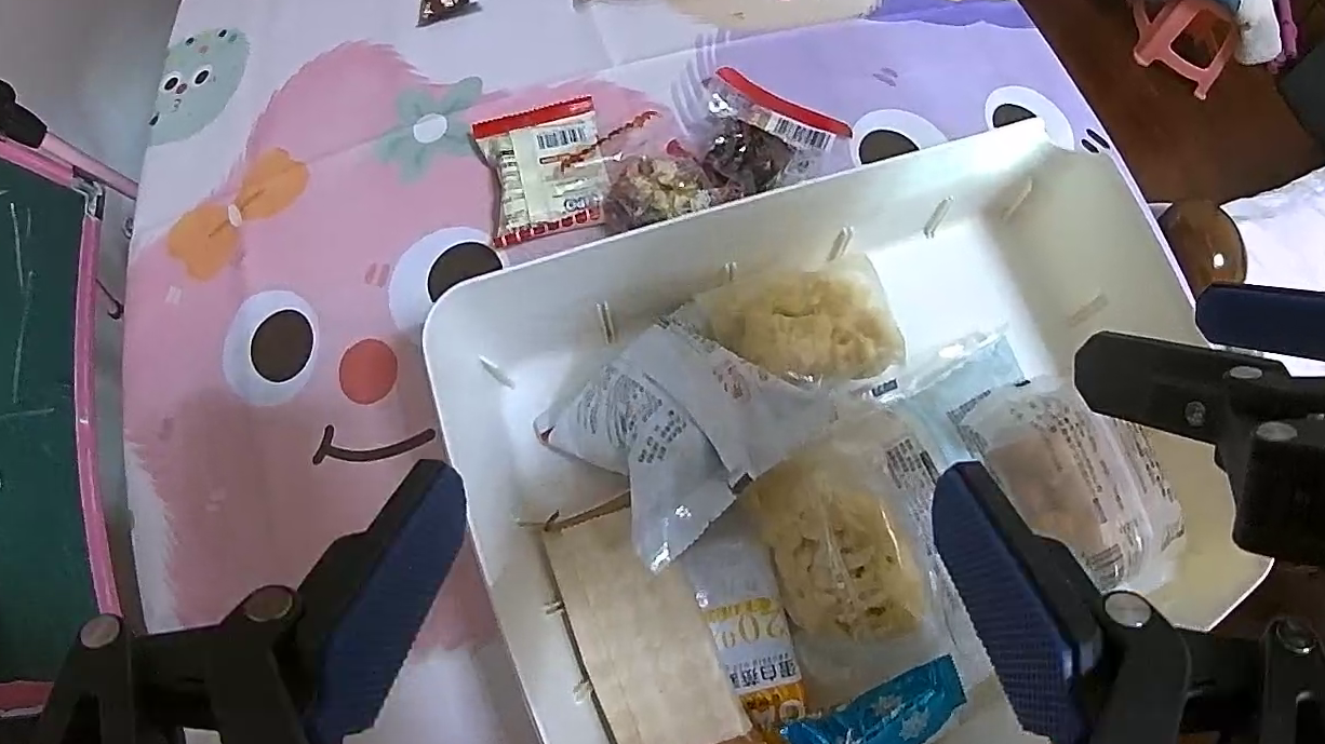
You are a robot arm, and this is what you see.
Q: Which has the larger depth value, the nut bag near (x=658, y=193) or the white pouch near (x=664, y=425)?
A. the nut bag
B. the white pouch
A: A.
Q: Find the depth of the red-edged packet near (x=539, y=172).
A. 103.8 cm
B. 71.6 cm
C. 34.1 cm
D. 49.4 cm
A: C.
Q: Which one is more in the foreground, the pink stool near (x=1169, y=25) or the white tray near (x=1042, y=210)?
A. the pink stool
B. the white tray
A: B.
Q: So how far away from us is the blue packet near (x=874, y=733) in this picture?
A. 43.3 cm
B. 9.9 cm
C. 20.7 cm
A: C.
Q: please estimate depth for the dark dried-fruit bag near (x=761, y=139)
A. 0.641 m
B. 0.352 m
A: B.
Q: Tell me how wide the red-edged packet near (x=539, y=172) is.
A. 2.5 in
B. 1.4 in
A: A.
